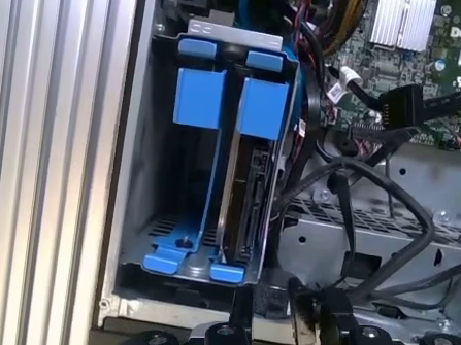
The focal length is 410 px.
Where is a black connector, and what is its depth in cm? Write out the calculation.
Location: (403, 101)
Opposite edges: (382, 109), (422, 104)
Span in pixels = sqrt((422 - 382)**2 + (109 - 104)**2) = 40 px
True span ~ 1.4 cm
Distance = focal length * true span / span in pixels = 410 * 1.4 / 40 = 14.3 cm
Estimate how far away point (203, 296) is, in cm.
19.8
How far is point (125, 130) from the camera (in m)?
0.179
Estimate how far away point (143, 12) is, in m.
0.172
